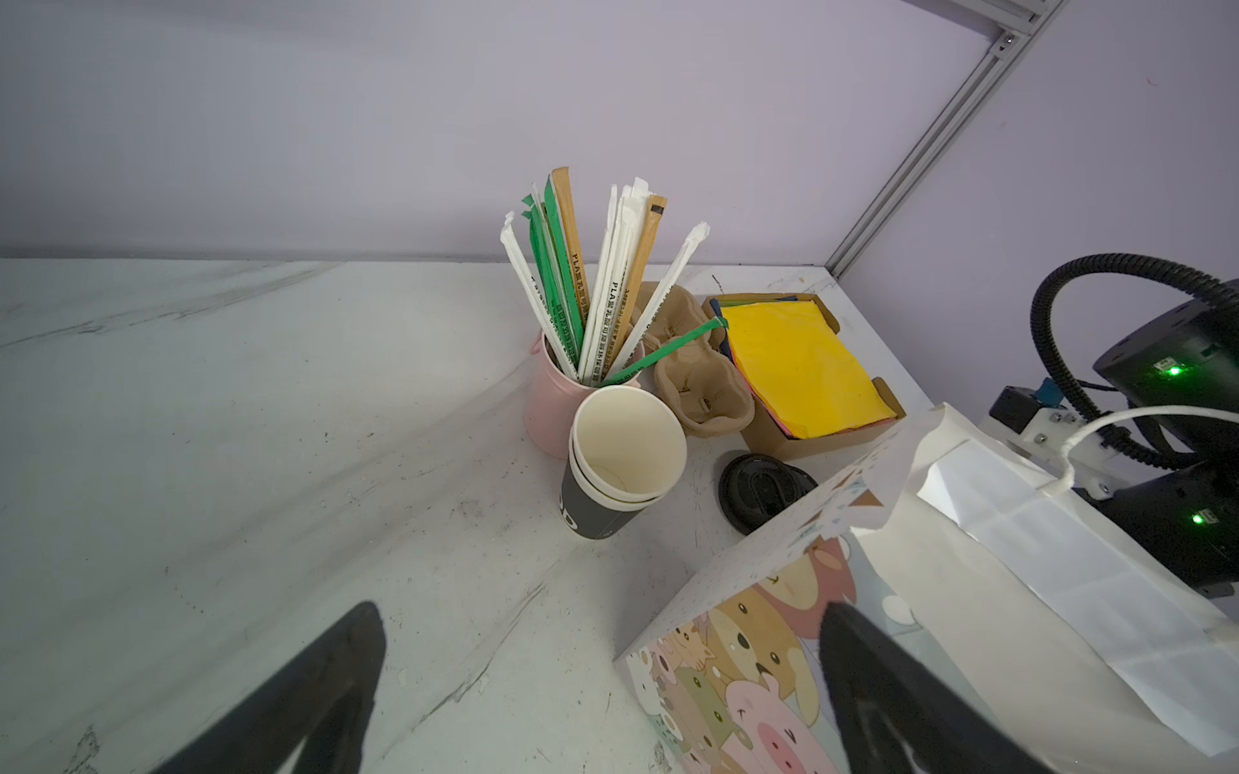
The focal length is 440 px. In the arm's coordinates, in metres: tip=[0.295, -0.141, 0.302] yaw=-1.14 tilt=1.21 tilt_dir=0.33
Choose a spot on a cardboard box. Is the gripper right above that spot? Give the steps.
Cardboard box: at (763, 436)
Going straight down, the gripper lands at: (497, 743)
Error right in the image ≈ 0.249 m
Error up in the image ≈ 0.259 m
Image right, in the arm's axes = (cos(yaw), sin(yaw)) = (cos(-1.14), sin(-1.14)) = (0.418, -0.909)
Image up, in the arm's axes = (-sin(yaw), cos(yaw)) = (0.909, 0.418)
Move = error right * image right + error up * image up = 0.249 * (0.418, -0.909) + 0.259 * (0.909, 0.418) = (0.340, -0.118) m
Goal = tip + move = (0.295, -0.141) + (0.340, -0.118) = (0.635, -0.259) m
Length of the move = sqrt(0.340^2 + (-0.118)^2) = 0.360 m
Lined up (within 0.02 m)? 0.360 >= 0.02, so no
